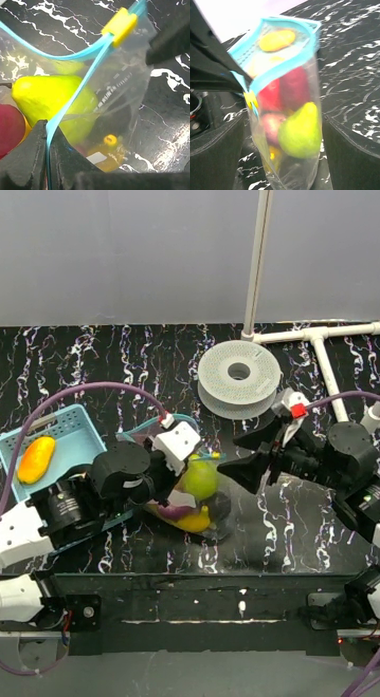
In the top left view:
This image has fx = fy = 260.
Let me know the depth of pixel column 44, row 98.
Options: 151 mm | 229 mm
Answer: 229 mm
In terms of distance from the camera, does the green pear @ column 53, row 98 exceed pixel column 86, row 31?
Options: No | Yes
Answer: No
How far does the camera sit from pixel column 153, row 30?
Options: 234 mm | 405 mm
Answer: 405 mm
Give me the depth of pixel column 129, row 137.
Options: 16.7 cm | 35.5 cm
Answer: 35.5 cm
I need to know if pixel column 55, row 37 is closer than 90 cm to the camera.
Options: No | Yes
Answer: Yes
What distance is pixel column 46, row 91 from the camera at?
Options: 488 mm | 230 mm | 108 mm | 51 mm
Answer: 230 mm
